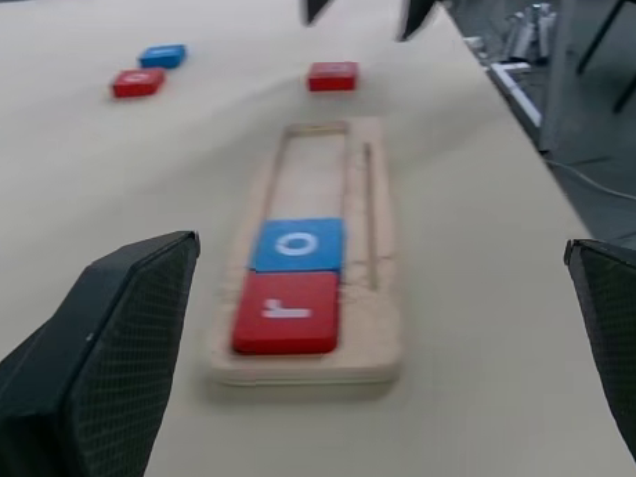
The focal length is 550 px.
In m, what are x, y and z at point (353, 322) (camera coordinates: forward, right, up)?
(0.163, 0.011, -0.025)

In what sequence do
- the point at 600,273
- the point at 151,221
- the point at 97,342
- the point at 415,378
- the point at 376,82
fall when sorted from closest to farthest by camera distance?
1. the point at 97,342
2. the point at 600,273
3. the point at 415,378
4. the point at 151,221
5. the point at 376,82

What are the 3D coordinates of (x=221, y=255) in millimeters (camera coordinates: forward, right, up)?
(210, -36, -6)

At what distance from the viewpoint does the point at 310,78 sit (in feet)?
1.08

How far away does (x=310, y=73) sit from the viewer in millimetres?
333

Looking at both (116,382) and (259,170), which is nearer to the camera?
(116,382)

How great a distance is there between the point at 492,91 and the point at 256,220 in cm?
17.7

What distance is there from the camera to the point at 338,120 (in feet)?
0.97

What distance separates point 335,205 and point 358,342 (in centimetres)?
7.4

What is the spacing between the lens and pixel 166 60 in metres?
0.40

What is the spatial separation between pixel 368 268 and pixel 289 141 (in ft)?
0.37

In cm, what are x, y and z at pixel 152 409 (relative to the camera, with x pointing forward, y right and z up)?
(8.1, -2.4, -2.5)

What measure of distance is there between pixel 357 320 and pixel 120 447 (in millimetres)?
101

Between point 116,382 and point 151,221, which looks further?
point 151,221

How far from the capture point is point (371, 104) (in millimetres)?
309

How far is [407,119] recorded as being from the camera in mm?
289

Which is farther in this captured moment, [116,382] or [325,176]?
[325,176]

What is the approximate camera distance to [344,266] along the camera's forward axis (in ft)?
0.60

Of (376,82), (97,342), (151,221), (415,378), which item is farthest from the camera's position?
(376,82)

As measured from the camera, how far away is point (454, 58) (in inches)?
13.92

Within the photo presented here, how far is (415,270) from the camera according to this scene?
191mm

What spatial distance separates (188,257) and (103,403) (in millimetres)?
38

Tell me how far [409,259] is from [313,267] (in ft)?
0.13
